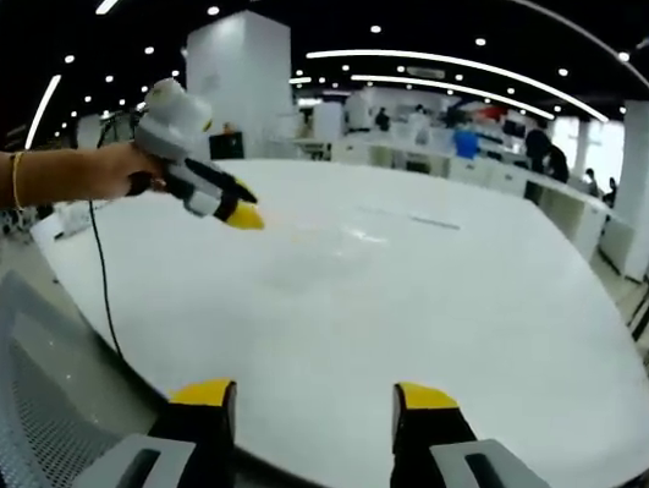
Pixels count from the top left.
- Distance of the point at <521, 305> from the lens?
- 12.7 inches
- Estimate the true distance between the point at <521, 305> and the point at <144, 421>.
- 20.7 inches
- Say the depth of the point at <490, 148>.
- 136.0 inches
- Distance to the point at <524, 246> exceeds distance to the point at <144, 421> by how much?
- 13.9 inches
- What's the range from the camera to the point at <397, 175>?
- 42.4 inches
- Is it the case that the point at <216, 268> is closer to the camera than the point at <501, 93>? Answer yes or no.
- yes
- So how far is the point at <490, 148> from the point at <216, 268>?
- 179.2 inches
